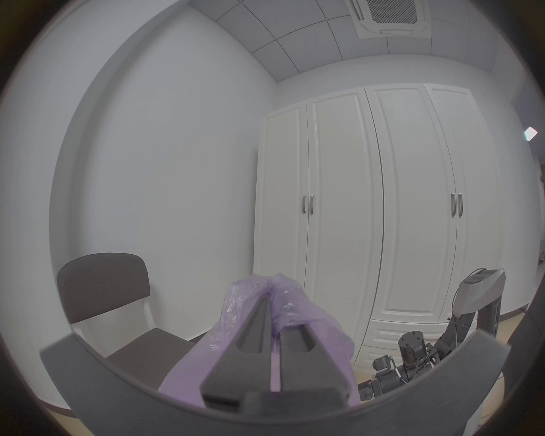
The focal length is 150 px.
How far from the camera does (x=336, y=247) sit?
0.74 m

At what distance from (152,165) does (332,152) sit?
1001 mm

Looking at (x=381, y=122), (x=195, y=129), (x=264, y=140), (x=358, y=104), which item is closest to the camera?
(x=381, y=122)

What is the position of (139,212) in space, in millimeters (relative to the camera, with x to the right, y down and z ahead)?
(-680, -35, 596)

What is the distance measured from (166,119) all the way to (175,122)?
0.205ft

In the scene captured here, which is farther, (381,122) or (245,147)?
(245,147)

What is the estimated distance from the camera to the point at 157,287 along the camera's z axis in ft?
2.15

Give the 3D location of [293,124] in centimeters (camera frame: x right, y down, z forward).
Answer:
(14.8, -64.6, 88.9)

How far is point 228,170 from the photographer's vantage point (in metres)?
1.10

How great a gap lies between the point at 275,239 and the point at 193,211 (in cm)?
55.4

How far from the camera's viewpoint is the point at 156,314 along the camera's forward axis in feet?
2.03

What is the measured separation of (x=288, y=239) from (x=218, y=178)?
26.13 inches

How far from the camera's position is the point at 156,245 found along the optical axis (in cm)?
67.3

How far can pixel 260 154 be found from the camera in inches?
41.13

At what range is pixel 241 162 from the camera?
1209 mm

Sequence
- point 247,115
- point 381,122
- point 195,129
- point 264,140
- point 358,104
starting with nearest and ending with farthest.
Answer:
1. point 381,122
2. point 358,104
3. point 195,129
4. point 264,140
5. point 247,115

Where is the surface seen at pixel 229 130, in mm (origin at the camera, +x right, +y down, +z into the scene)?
(-346, -726, 1076)

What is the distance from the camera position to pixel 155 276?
655 millimetres

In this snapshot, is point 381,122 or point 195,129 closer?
point 381,122

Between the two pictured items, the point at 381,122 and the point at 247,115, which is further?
the point at 247,115

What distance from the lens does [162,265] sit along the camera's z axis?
0.69 meters

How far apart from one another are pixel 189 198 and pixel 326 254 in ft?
2.89

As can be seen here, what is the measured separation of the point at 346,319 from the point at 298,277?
1.225ft
